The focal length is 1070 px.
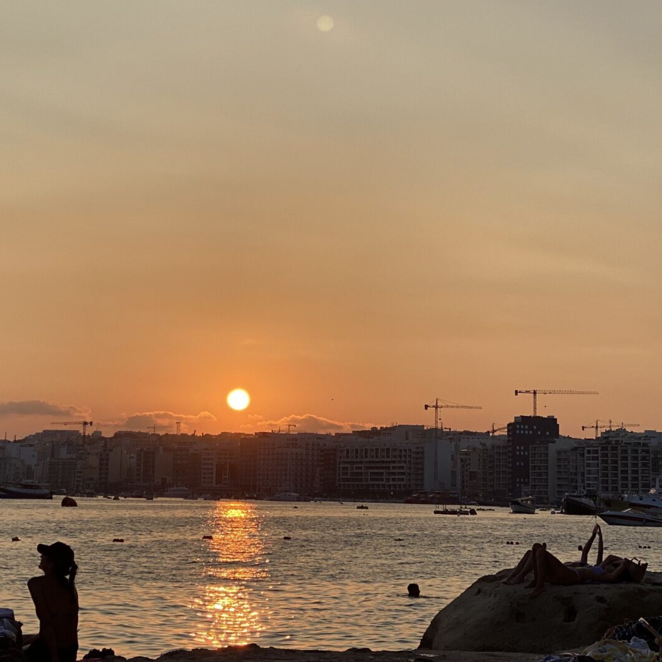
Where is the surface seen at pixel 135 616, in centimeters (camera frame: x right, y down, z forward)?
(-442, 648, 2386)

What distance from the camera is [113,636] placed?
2006 cm

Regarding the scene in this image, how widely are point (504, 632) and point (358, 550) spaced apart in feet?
145

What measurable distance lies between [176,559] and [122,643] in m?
29.3

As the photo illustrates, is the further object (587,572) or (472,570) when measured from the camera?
(472,570)

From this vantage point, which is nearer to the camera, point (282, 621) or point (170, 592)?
point (282, 621)

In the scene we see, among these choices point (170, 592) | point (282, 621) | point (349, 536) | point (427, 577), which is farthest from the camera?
point (349, 536)

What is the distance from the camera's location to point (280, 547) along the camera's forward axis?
201 feet

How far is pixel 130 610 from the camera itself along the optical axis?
2512 centimetres

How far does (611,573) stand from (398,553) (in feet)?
133

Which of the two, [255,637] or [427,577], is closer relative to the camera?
[255,637]

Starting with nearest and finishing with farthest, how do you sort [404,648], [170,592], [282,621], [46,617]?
1. [46,617]
2. [404,648]
3. [282,621]
4. [170,592]

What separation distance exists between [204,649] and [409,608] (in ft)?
47.2

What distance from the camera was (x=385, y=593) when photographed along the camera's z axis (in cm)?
3033

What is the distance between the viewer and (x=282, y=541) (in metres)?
70.7

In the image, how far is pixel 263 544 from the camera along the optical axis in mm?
66110

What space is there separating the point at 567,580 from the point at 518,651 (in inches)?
60.0

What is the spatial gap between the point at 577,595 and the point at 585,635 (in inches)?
33.2

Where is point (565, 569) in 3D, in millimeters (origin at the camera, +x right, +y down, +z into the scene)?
(3226, 3285, 14708)

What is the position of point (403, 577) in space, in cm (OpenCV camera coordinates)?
(254, 860, 3707)

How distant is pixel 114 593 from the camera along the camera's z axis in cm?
2972

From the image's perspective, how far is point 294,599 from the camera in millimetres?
29307

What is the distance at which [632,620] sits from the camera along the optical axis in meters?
13.1
